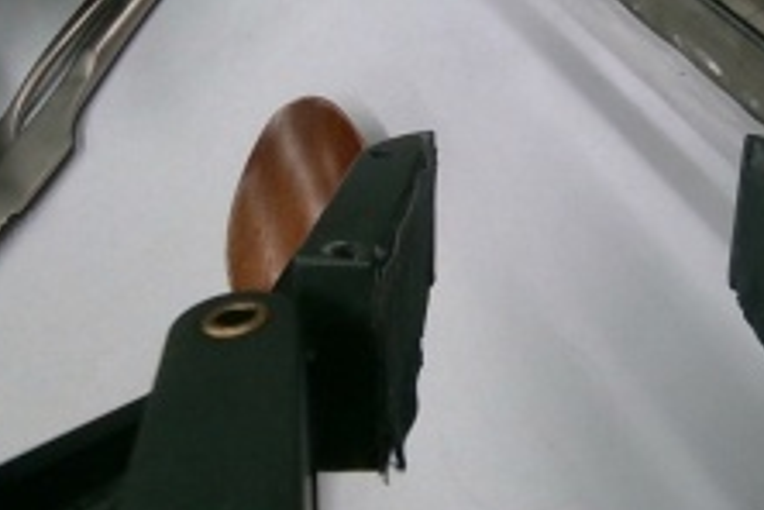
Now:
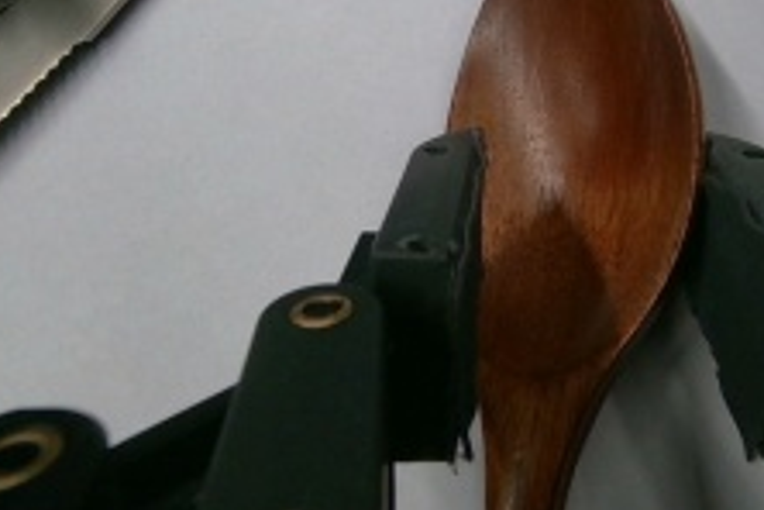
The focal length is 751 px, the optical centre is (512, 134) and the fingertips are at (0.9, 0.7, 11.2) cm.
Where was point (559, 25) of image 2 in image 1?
[300, 172]
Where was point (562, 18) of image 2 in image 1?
[303, 167]
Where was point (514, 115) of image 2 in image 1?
[263, 245]
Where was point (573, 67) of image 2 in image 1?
[312, 202]
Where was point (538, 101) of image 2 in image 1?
[279, 232]
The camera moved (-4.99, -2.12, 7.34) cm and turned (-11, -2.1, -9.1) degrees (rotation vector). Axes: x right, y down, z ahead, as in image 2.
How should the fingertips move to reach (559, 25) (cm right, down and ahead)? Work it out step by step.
In image 1: (300, 172)
Lens distortion: small
Corrected for the turn = (300, 172) rotated by (11, 2.1, 9.1) degrees = (335, -4)
Parallax in x = 335 - 559 = -224 px
Pixels from centre = 335 - 512 = -177 px
Depth = (focal length * move right - pixels from centre * move ahead) / parallax = (751 * (-4.99) - (-177) * 7.34) / (-224) = (-3747.49 - (-1299.18)) / (-224) = -2448.31 / (-224) = 10.9 cm
Right of the camera = (x - centre x) * depth / focal length = (559 - 512) * 10.9 / 751 = 0.7 cm
Down from the camera = (y - centre y) * depth / focal length = (25 - 134) * 10.9 / 751 = -1.6 cm
From the fingertips = (right, down, depth) - fingertips = (0.7, -1.6, 10.9) - (0.9, 0.7, 11.2) = (-0.2, -2.3, -0.3) cm
Between the fingers? no
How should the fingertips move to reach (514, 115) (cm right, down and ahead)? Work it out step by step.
In image 1: (263, 245)
Lens distortion: small
Corrected for the turn = (263, 245) rotated by (11, 2.1, 9.1) degrees = (291, 62)
Parallax in x = 291 - 514 = -223 px
Pixels from centre = 291 - 512 = -221 px
Depth = (focal length * move right - pixels from centre * move ahead) / parallax = (751 * (-4.99) - (-221) * 7.34) / (-223) = (-3747.49 - (-1622.14)) / (-223) = -2125.35 / (-223) = 9.5 cm
Right of the camera = (x - centre x) * depth / focal length = (514 - 512) * 9.5 / 751 = 0.0 cm
Down from the camera = (y - centre y) * depth / focal length = (115 - 134) * 9.5 / 751 = -0.2 cm
From the fingertips = (right, down, depth) - fingertips = (0.0, -0.2, 9.5) - (0.9, 0.7, 11.2) = (-0.9, -0.9, -1.7) cm
Between the fingers? maybe
